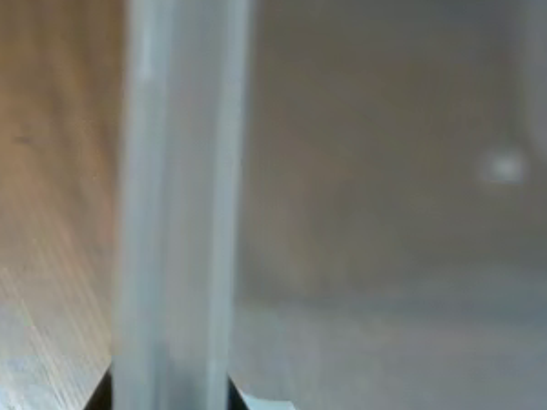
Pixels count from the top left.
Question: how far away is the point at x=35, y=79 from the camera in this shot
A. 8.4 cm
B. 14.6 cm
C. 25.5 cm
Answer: B

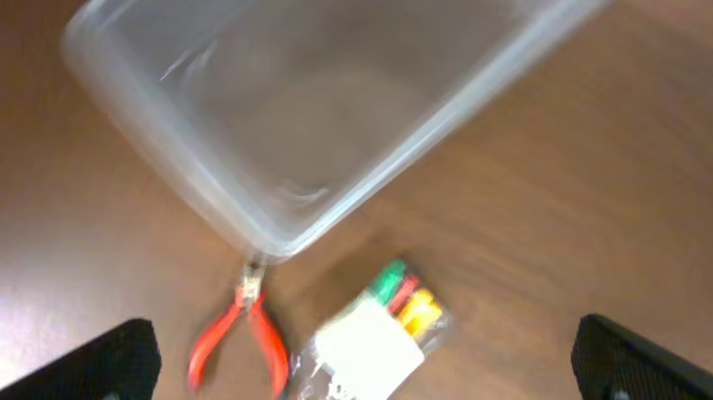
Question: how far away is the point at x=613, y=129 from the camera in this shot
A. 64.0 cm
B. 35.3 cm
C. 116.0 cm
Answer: B

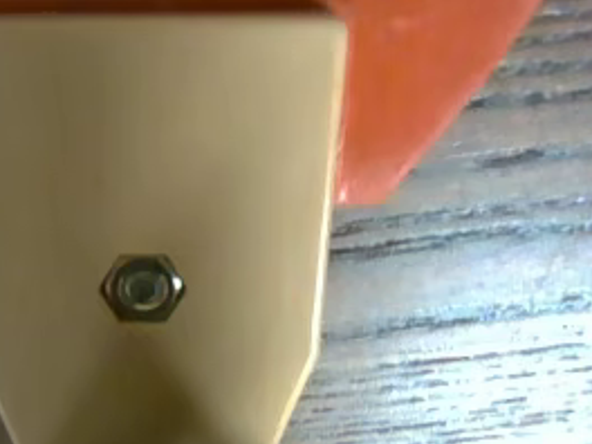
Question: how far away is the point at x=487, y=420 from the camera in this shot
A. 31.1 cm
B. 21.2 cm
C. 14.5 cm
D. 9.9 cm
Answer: D

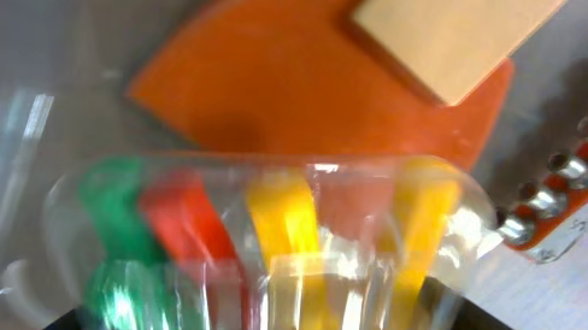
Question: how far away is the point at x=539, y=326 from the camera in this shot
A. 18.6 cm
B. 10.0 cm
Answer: A

